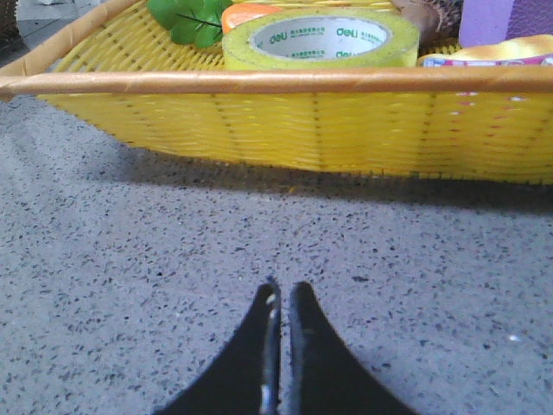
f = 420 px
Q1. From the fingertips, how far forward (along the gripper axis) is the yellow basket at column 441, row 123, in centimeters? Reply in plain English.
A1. Looking down the gripper's axis, the fingertips are behind the yellow basket at column 441, row 123 by 7.7 centimeters.

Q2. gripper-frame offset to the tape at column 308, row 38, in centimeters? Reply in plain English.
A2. In the end effector's own frame, reaching the tape at column 308, row 38 takes a move of 2.2 centimeters right, 7.1 centimeters up and 20.9 centimeters forward.

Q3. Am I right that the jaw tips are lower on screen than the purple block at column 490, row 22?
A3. Yes.

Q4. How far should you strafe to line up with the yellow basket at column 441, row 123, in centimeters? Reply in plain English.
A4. Measured sideways from the fingers, the position of the yellow basket at column 441, row 123 is 6.8 centimeters right.

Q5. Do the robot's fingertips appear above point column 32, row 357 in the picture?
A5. Yes.

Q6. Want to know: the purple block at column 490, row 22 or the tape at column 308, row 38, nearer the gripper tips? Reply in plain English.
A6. Of the purple block at column 490, row 22 and the tape at column 308, row 38, the one the claw is nearest to is the tape.

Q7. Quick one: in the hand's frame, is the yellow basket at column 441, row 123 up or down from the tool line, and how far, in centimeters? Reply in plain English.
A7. Measured in the wrist cam image, the yellow basket at column 441, row 123's vertical distance from the end effector's aim line is 3.8 centimeters up.

